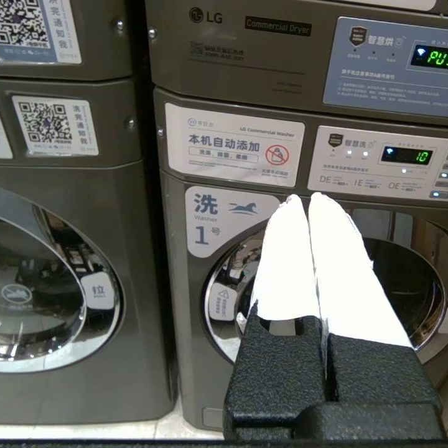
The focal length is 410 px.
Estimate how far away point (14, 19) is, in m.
0.47
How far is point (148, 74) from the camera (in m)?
0.58
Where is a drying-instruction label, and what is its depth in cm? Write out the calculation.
Pixel: (234, 147)
Opposite edges: (167, 137), (299, 156)
Apparent span = sqrt((299 - 167)^2 + (156 - 137)^2) = 133 px
Physical span: about 18.7 cm
Depth = focal length * physical span / apparent span = 410 * 18.7 / 133 = 57.6 cm
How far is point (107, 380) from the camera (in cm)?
98.8
